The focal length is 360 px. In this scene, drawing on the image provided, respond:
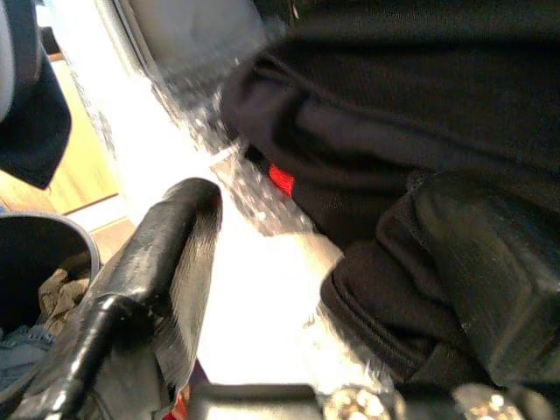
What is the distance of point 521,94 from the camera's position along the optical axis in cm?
9.2

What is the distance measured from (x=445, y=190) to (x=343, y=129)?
1.83 inches

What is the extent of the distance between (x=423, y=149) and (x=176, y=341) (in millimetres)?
85

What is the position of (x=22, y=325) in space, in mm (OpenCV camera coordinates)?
(-406, 190, 556)

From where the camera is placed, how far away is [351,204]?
0.426 feet

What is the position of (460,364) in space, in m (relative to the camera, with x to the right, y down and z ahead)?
(0.045, 0.039, 0.087)

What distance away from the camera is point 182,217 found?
0.069 metres

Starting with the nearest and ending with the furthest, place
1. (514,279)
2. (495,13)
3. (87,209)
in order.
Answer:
1. (514,279)
2. (495,13)
3. (87,209)

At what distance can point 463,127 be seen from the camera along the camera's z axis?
9.9 centimetres

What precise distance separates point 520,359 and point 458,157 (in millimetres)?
55

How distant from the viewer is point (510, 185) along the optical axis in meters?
0.092

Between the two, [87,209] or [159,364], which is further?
[87,209]

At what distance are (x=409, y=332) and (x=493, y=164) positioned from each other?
2.00 inches

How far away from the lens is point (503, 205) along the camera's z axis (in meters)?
0.070

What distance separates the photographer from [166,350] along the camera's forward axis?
0.199 ft

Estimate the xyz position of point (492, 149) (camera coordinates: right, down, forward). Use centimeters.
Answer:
(5.7, -1.5, 9.5)

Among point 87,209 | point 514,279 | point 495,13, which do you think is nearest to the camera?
point 514,279

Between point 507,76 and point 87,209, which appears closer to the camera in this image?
point 507,76

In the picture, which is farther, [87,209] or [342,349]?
[87,209]

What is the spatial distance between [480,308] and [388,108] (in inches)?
2.56

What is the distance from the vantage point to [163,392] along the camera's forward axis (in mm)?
65

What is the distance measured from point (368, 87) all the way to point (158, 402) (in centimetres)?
10.4

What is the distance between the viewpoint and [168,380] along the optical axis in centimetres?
6.5
